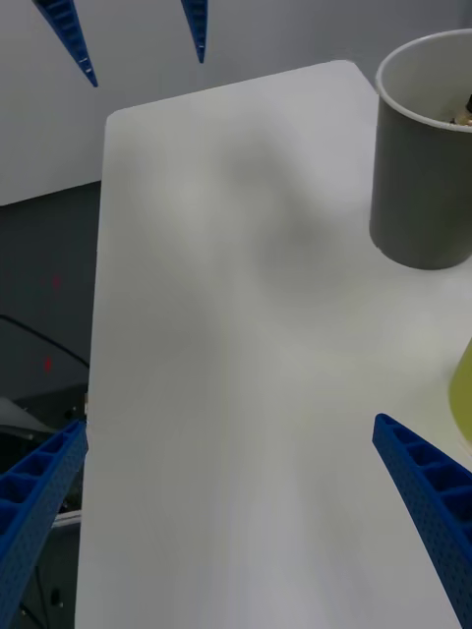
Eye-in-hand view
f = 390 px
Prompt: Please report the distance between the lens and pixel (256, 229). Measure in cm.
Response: 64.3 cm

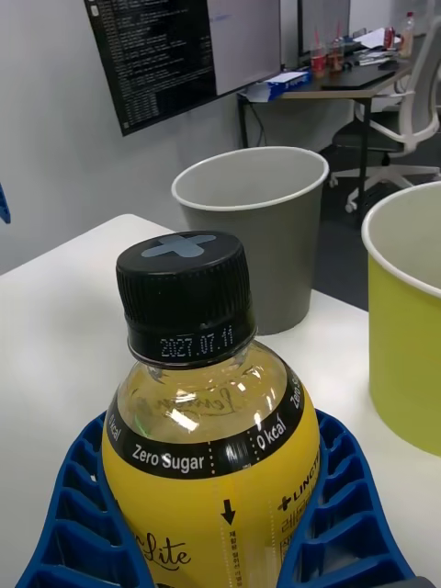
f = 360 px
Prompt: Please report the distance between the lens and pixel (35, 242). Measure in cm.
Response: 166.0 cm

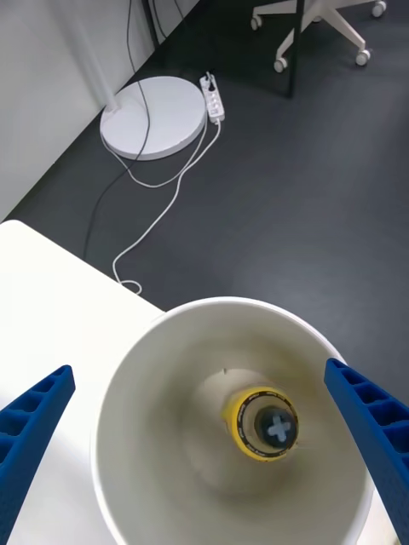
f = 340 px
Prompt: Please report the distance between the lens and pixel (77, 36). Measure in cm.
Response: 145.0 cm

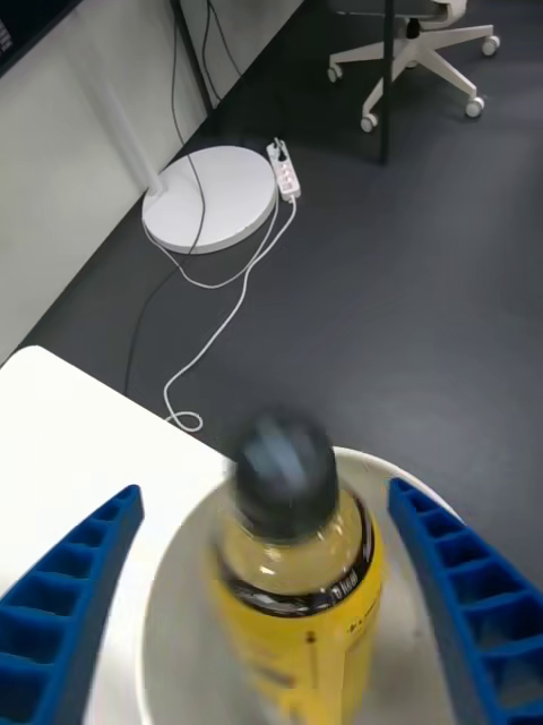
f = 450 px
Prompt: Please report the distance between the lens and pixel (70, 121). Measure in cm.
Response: 147.3 cm

